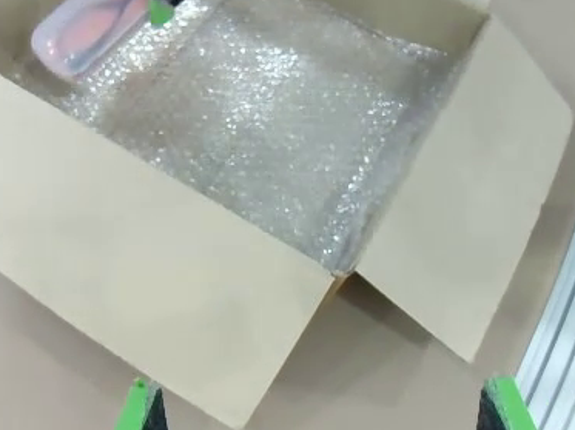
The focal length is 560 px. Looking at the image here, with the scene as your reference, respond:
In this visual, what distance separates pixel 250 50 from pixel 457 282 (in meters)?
0.28

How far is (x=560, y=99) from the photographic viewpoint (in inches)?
17.21

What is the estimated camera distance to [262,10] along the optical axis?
1.664ft

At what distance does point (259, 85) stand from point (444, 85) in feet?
0.52

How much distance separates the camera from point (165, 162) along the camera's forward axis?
1.467 feet

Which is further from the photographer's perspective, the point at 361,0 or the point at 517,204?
the point at 361,0

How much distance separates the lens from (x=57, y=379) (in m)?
0.39

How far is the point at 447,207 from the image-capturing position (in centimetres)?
36.6

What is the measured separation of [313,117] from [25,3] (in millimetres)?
277

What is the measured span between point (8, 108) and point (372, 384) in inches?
13.45

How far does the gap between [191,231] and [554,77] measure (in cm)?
41.4

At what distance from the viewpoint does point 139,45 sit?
46.3cm

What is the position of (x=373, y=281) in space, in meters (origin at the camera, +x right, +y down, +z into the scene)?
(0.052, 0.040, 0.334)

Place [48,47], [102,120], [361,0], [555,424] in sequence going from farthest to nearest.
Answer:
[555,424] > [361,0] > [102,120] > [48,47]

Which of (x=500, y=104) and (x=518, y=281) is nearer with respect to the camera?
(x=500, y=104)

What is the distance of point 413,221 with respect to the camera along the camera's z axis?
0.35m

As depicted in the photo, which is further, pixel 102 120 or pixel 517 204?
pixel 102 120

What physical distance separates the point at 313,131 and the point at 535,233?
8.54 inches

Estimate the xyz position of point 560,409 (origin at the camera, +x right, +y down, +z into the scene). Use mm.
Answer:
(314, 221, 562)

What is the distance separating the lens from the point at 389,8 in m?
0.47

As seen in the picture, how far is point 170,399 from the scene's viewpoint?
0.40 metres

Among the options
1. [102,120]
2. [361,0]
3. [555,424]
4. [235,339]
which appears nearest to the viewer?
[235,339]

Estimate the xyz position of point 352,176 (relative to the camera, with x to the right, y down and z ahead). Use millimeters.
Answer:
(53, -32, 458)
